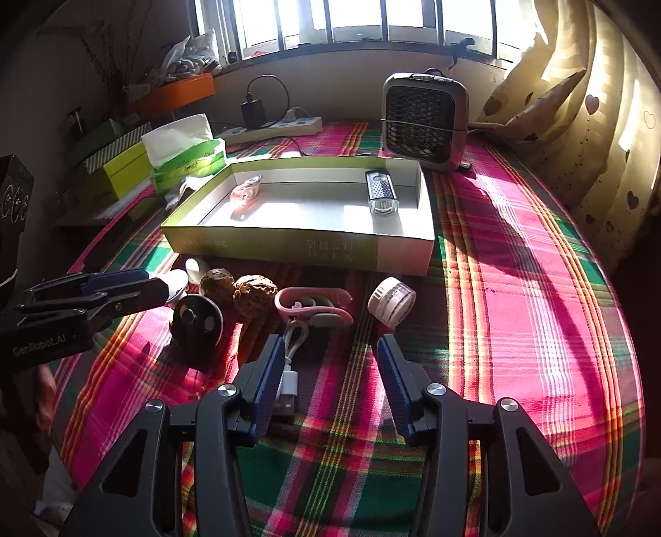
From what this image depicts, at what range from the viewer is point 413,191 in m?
0.266

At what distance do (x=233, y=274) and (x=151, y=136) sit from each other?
323 millimetres

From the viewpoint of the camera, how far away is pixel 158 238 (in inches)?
10.42

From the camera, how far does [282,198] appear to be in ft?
0.919

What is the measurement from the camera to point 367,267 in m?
0.186

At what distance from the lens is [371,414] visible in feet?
0.399

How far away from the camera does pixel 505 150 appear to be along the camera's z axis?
0.402m

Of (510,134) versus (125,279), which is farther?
(510,134)

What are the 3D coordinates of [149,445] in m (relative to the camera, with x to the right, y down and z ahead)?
(-0.050, 0.047, 0.046)

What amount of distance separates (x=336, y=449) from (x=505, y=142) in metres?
0.637

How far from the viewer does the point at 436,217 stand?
23.4 cm

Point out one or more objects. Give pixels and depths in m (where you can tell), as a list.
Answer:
- small grey heater (424, 120): 0.260 m
- red bottle (246, 194): 0.270 m
- black bike light (380, 194): 0.222 m
- white USB cable (289, 372)
- shallow cardboard box (298, 248): 0.188 m
- white tape roll (391, 306): 0.143 m

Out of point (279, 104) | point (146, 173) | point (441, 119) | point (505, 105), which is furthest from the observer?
point (279, 104)

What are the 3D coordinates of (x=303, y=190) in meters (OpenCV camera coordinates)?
(-0.030, -0.102, 0.287)

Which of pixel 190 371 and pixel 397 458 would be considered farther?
pixel 190 371

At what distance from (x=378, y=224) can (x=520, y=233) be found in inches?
6.17

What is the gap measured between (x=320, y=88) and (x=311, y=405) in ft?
2.265

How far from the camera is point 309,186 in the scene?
292 millimetres
